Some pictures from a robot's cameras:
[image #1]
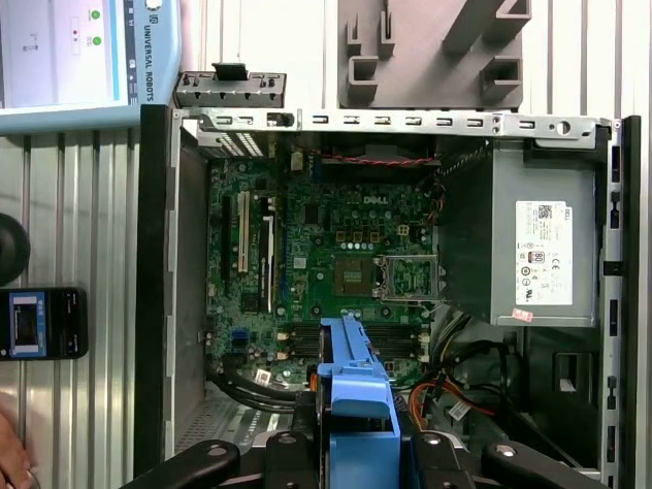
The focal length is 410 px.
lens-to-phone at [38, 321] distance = 45 cm
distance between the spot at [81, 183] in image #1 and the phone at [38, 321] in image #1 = 16 cm
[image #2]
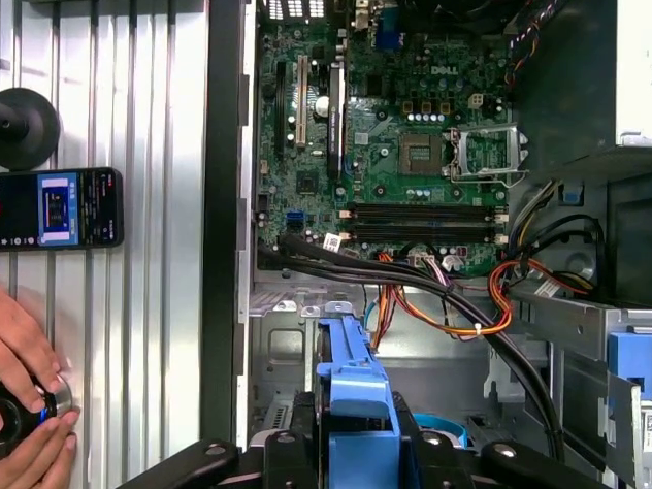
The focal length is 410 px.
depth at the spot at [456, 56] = 40 cm
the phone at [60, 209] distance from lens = 40 cm
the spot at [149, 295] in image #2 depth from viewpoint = 42 cm
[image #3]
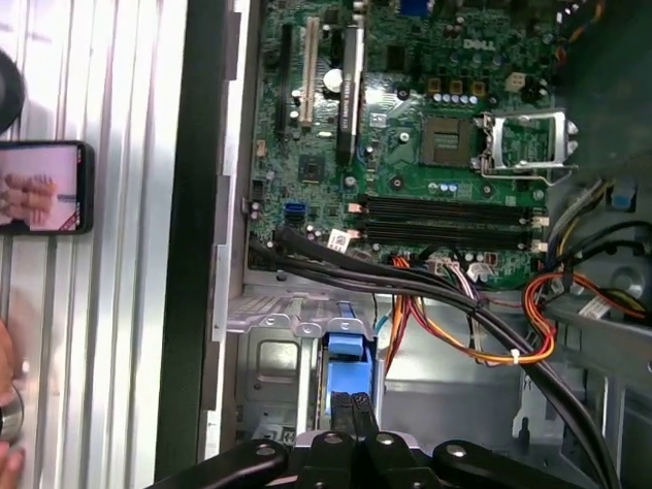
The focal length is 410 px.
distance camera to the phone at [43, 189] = 34 cm
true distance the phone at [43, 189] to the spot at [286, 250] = 22 cm
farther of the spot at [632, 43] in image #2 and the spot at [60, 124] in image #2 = the spot at [60, 124] in image #2
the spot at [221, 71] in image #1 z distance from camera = 33 cm
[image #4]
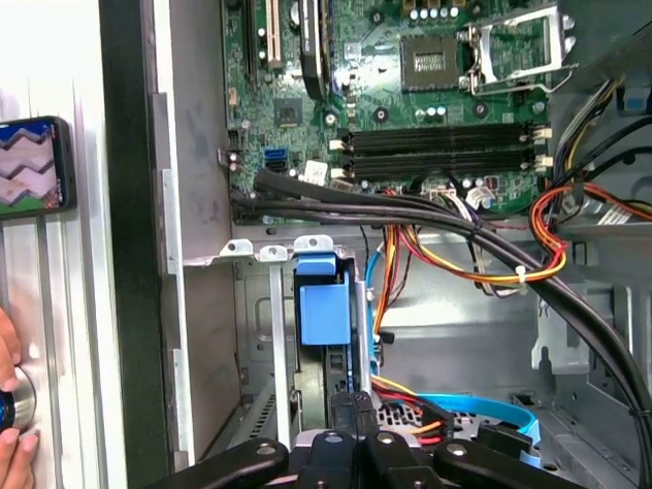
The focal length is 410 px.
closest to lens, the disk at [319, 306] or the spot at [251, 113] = the disk at [319, 306]
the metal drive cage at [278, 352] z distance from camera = 18 cm
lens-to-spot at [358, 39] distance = 32 cm
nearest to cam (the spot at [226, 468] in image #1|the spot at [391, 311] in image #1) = the spot at [226, 468] in image #1
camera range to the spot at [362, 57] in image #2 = 40 cm
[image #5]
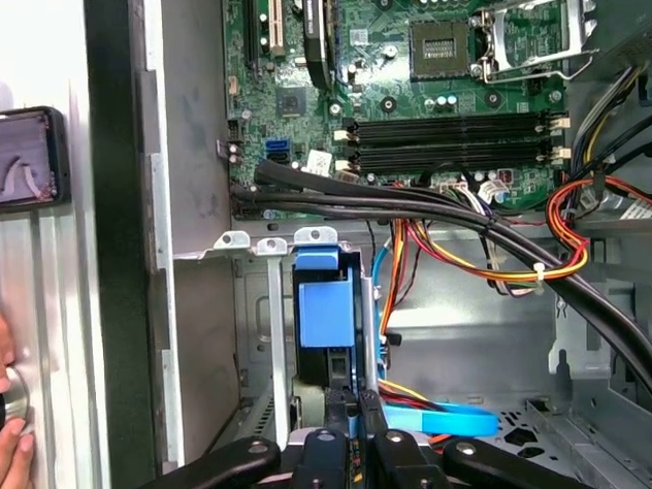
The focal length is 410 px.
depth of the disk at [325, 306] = 16 cm
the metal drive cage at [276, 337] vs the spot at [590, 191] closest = the metal drive cage at [276, 337]
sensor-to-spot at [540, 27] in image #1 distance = 46 cm
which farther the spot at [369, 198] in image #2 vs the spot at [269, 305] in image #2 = the spot at [369, 198] in image #2
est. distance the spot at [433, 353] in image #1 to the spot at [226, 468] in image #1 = 37 cm
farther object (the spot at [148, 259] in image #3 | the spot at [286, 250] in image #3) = the spot at [148, 259] in image #3
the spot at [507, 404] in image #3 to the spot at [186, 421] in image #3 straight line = 29 cm
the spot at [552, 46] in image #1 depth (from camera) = 46 cm
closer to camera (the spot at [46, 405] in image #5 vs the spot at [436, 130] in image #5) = the spot at [436, 130] in image #5
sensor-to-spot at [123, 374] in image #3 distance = 35 cm
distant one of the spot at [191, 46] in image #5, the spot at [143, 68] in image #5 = the spot at [191, 46] in image #5
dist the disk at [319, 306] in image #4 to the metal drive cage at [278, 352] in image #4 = 3 cm
